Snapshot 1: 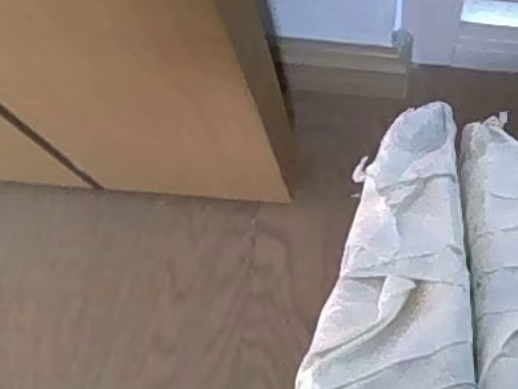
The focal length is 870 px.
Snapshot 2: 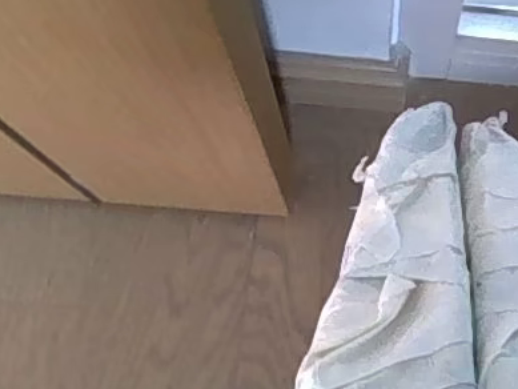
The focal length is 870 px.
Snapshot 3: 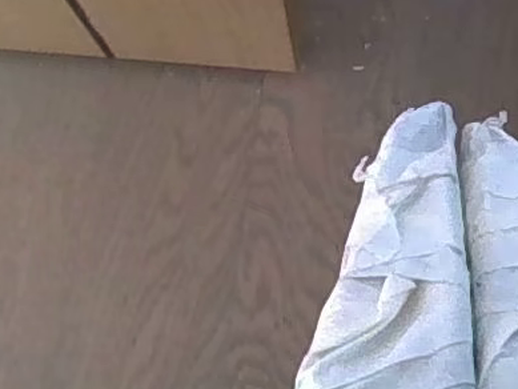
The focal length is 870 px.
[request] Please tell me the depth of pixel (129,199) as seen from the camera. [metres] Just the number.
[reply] 0.749
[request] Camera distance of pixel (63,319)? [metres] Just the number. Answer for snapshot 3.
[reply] 0.730
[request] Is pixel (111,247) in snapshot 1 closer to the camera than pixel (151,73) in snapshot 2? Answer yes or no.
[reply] No.
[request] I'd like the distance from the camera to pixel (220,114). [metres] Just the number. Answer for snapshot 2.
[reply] 0.483
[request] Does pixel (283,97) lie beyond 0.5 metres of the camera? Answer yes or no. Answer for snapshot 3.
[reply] Yes.
